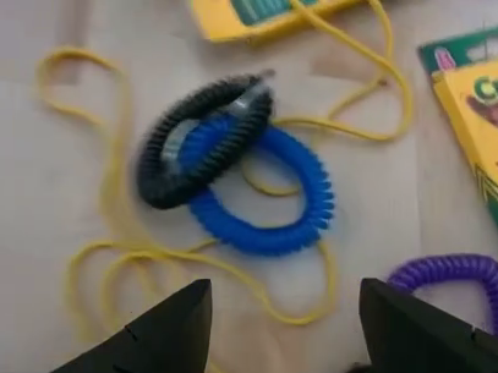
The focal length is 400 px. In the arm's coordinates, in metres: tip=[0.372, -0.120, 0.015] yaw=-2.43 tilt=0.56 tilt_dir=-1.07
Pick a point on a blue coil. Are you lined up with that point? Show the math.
Blue coil: pixel (272, 242)
Where the gripper would land: (271, 294)
Offset right in the image: about -0.001 m
Offset up in the image: about 0.017 m
Image right, in the arm's axes = (cos(yaw), sin(yaw)) = (cos(-2.43), sin(-2.43)) = (-0.757, -0.653)
Image up, in the arm's axes = (-sin(yaw), cos(yaw)) = (0.653, -0.757)
Move = offset right * image right + offset up * image up = -0.001 * (-0.757, -0.653) + 0.017 * (0.653, -0.757) = (0.012, -0.012) m
New position = tip + move = (0.372, -0.120) + (0.012, -0.012) = (0.384, -0.132) m
Distance to move = sqrt(0.012^2 + (-0.012)^2) = 0.017 m
Lined up (within 0.02 m)? 0.017 < 0.02, so yes
